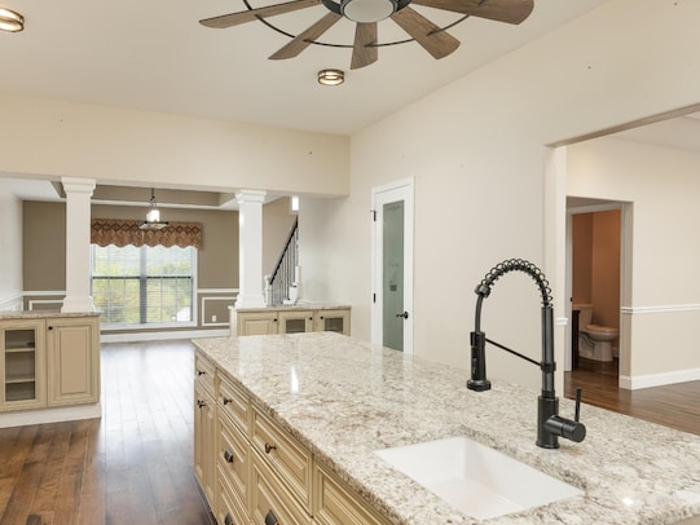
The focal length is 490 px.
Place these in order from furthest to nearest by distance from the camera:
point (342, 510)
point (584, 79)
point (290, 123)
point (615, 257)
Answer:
point (615, 257) → point (290, 123) → point (584, 79) → point (342, 510)

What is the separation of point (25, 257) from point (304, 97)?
6.37 meters

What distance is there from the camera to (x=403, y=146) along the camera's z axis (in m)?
4.37

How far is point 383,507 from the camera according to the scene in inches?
37.3

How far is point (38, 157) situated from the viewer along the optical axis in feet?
13.2

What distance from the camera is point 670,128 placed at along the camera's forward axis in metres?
4.81

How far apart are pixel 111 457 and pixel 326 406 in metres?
2.62

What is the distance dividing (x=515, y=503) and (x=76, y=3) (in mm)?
3031

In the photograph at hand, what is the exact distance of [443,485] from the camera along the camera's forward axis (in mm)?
1329

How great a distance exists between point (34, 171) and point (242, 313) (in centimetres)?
220

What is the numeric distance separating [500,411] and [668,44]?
197cm

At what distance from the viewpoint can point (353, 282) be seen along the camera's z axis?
17.0 feet

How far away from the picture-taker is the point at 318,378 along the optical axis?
77.8 inches

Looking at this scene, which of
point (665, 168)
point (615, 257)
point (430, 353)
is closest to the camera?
point (430, 353)

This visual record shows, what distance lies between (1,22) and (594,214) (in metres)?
7.78

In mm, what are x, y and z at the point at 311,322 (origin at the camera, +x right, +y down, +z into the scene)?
(-412, 634, 5105)

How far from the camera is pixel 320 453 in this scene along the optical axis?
3.99ft

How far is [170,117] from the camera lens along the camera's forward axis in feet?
14.7

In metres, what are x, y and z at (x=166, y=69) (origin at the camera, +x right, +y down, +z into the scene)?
(-1.31, -1.38, 3.42)

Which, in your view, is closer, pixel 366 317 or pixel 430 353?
pixel 430 353

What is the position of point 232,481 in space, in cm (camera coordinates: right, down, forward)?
(-52, 96, 211)

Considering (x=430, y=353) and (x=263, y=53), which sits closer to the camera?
(x=263, y=53)

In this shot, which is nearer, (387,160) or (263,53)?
(263,53)
